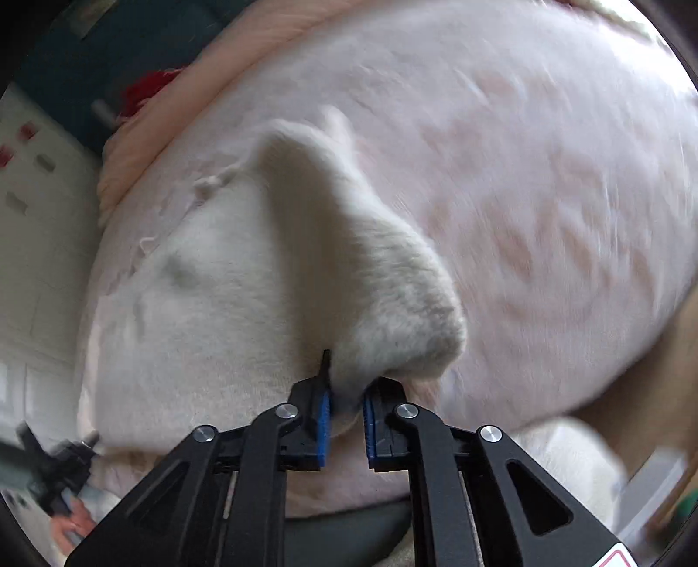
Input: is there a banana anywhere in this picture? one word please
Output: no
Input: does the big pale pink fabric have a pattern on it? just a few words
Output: yes, a faint floral one
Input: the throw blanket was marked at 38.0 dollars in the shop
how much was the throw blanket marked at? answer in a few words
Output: 38.0 dollars
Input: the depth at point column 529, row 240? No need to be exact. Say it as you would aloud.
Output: twelve centimetres
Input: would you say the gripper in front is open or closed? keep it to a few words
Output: mostly closed
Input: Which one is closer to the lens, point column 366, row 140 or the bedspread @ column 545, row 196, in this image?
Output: the bedspread @ column 545, row 196
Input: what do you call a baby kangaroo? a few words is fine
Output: a joey
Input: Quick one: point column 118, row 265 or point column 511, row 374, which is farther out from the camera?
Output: point column 118, row 265
